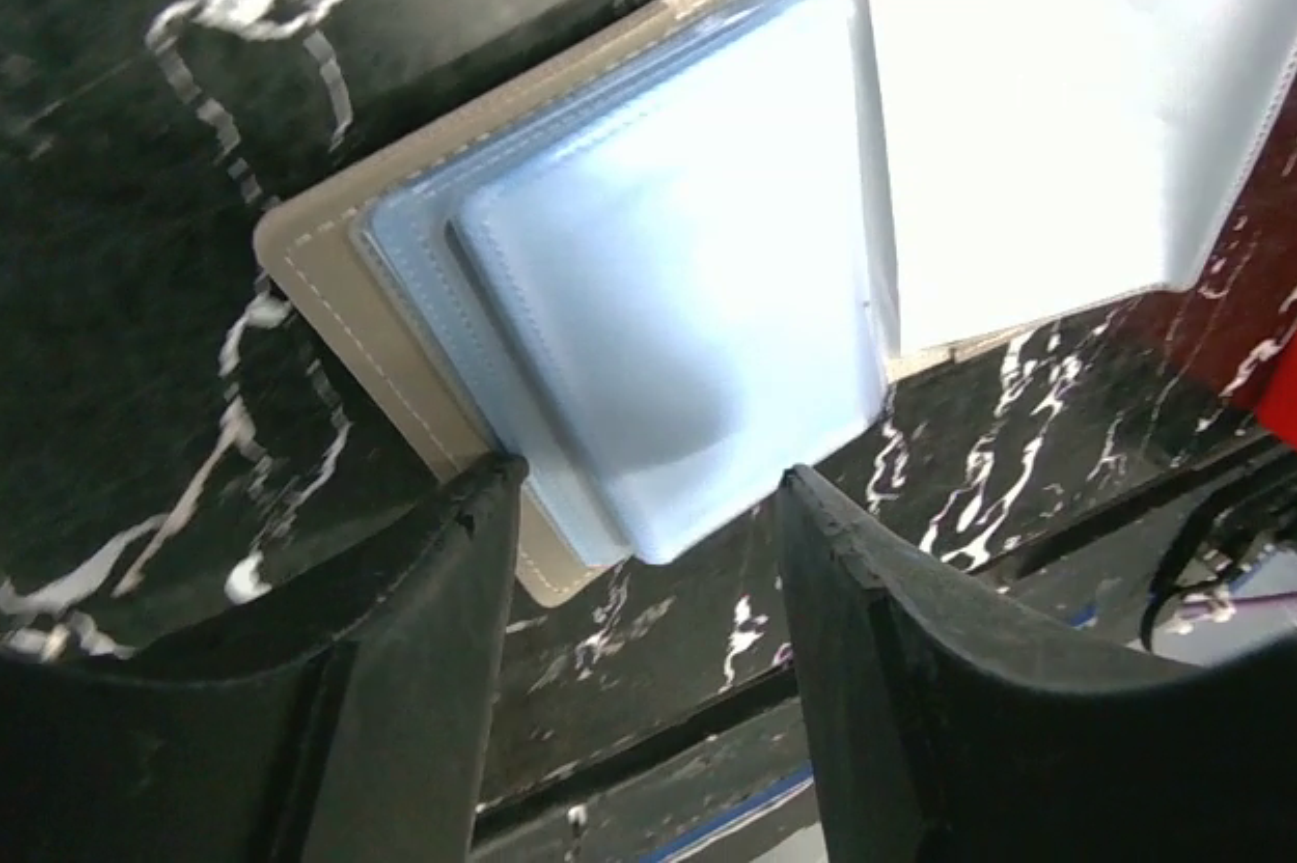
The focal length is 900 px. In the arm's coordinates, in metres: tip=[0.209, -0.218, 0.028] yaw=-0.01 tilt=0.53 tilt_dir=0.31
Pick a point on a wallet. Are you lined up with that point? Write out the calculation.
Wallet: pixel (895, 148)
Spot straight below the gripper: (634, 470)
Offset right in the image ≈ 0.049 m
Offset up in the image ≈ 0.045 m
Image right, in the arm's axes = (cos(yaw), sin(yaw)) = (cos(-0.01), sin(-0.01)) = (1.000, -0.010)
Image up, in the arm's axes = (-sin(yaw), cos(yaw)) = (0.010, 1.000)
Move = offset right × image right + offset up × image up = 0.049 × (1.000, -0.010) + 0.045 × (0.010, 1.000) = (0.049, 0.045) m
Target = tip + move = (0.209, -0.218) + (0.049, 0.045) = (0.258, -0.173) m
Distance to move = √(0.049² + 0.045²) = 0.067 m
Lined up (within 0.02 m)? 0.067 ≥ 0.02, so no
